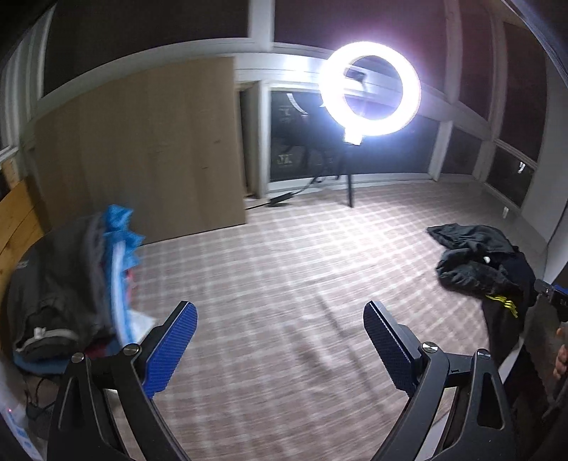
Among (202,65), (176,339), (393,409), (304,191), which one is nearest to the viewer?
(176,339)

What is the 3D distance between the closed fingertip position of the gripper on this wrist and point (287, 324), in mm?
204

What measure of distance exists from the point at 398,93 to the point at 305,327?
26.58 inches

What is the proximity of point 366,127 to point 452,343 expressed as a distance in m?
0.520

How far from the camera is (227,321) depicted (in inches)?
12.27

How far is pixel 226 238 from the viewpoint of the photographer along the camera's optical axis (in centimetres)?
46.2

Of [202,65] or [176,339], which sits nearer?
[176,339]

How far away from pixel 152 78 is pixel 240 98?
0.752 feet

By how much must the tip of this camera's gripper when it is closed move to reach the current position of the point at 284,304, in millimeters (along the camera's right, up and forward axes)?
(4, -71, 211)

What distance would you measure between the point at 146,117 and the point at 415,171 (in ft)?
3.313

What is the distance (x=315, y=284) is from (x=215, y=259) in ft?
0.652

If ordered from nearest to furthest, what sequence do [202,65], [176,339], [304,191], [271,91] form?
[176,339] → [202,65] → [271,91] → [304,191]

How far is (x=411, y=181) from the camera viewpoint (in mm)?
788

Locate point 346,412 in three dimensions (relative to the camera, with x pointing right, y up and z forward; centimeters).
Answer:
(8.3, -22.2, 20.3)

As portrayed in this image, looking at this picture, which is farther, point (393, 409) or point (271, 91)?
point (271, 91)

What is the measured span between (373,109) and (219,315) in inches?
25.22

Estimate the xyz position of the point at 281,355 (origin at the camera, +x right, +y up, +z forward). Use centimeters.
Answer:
(0.0, -16.2, 27.3)

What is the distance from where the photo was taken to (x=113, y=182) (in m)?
0.343

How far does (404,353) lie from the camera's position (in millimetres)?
65

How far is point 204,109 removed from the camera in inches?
14.08

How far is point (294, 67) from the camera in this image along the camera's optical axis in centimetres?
39.4

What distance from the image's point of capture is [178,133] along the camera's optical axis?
35.9cm

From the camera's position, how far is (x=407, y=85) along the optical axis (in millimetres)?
376

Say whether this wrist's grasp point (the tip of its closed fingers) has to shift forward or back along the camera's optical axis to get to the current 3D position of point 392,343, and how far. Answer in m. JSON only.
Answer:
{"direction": "back", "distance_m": 0.055}

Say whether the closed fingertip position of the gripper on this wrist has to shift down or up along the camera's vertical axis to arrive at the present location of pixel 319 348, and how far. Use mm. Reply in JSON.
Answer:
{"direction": "down", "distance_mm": 123}

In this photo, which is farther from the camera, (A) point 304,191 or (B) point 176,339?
(A) point 304,191

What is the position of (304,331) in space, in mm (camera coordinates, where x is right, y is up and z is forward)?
(33, -138, 303)
